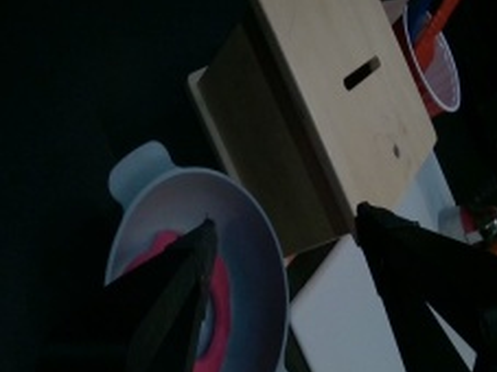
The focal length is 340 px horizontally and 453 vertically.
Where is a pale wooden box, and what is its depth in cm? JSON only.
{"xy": [276, 108], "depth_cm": 27.6}
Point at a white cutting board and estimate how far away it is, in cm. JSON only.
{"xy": [342, 327], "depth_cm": 36.6}
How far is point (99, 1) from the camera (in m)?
0.299
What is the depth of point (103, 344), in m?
0.071
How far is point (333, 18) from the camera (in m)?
0.284
